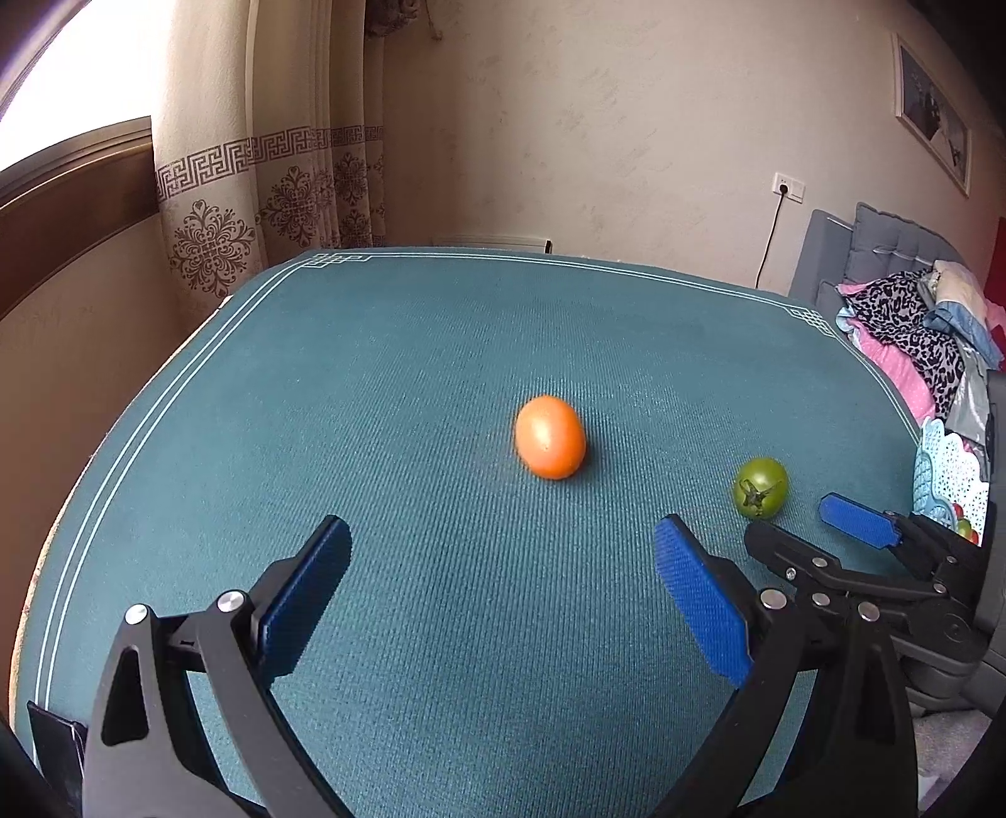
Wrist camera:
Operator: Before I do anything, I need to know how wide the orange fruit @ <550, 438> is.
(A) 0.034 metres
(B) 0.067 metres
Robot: A
